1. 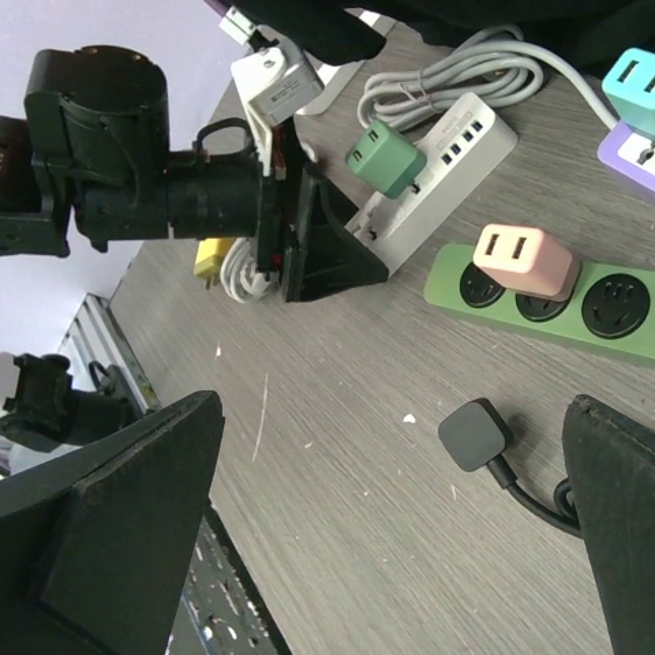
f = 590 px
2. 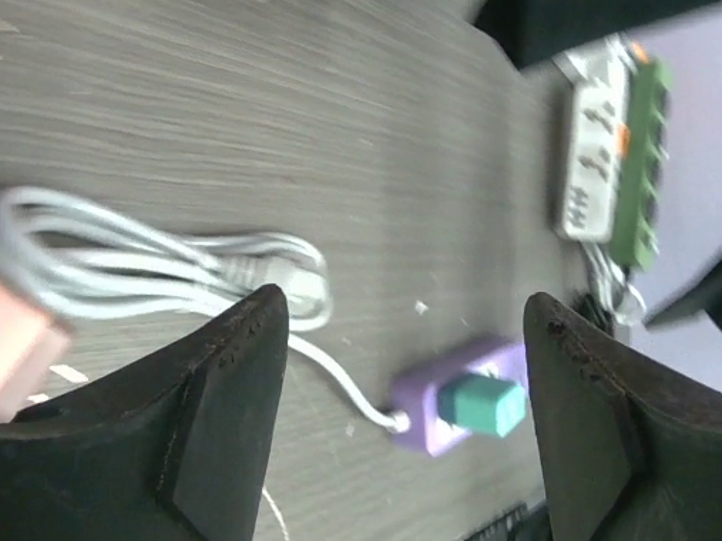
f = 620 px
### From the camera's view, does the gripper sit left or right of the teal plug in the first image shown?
left

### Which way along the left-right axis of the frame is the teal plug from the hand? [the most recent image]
right

